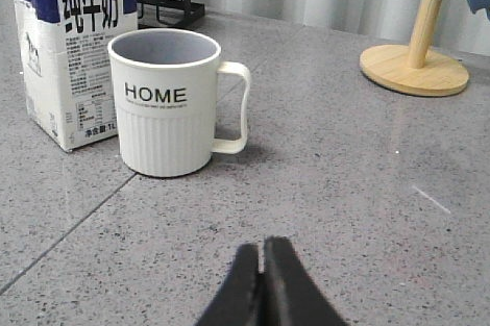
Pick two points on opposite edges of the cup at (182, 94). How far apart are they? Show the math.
Physical size ~ 11.3 cm
Endpoints: (175, 30), (192, 171)
Size in pixels = sqrt((192 - 175)**2 + (171 - 30)**2) = 142 px
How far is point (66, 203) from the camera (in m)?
0.367
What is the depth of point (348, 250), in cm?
34.5
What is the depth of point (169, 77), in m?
0.354
